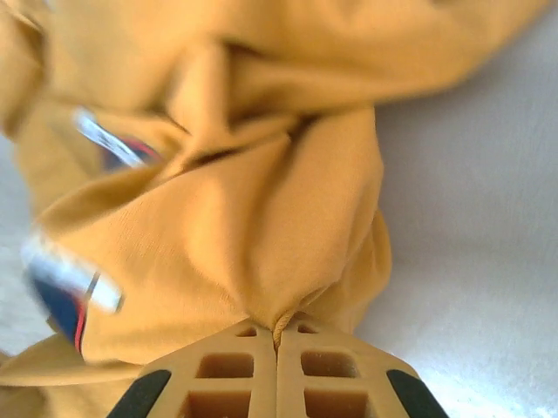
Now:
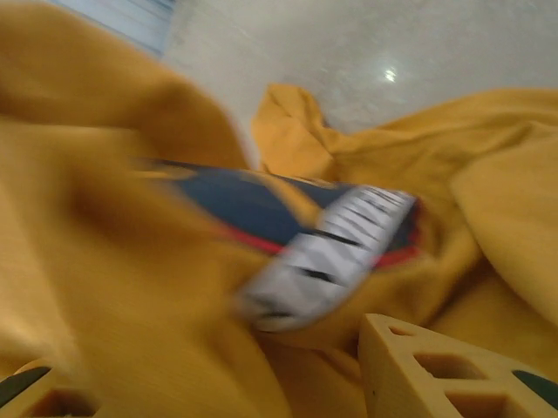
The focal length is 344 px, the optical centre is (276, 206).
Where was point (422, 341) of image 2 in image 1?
on the gripper
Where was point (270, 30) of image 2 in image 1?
out of view
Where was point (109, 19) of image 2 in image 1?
out of view
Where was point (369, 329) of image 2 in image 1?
on the gripper
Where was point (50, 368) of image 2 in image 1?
on the gripper
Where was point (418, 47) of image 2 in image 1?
out of view
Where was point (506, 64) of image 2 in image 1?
out of view
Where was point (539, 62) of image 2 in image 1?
out of view
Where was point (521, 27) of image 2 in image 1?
out of view
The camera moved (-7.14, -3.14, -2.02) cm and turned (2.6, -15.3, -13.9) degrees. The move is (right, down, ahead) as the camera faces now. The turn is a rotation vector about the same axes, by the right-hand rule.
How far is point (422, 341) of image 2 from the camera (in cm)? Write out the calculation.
In image 1: it moves with the camera, so can't triangulate
Depth ≈ 7.5 cm
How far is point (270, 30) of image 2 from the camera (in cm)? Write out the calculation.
In image 1: out of view, so can't triangulate
Depth ≈ 41.4 cm
